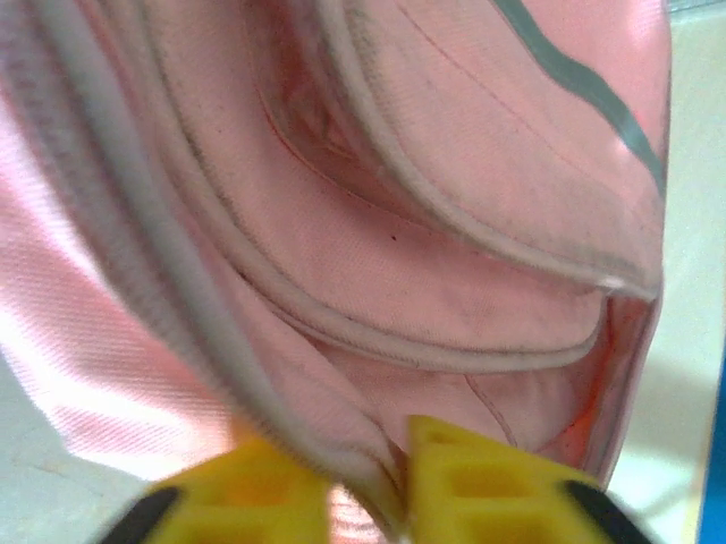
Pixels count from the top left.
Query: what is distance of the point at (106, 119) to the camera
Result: 6.2 centimetres
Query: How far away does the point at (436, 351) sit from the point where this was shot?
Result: 11.3 centimetres
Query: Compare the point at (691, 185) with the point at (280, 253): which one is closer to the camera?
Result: the point at (280, 253)
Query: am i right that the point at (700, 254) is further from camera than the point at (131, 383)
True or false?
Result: true
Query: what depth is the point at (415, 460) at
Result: 7.1 centimetres
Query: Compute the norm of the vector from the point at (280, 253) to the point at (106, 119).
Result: 3.7 centimetres
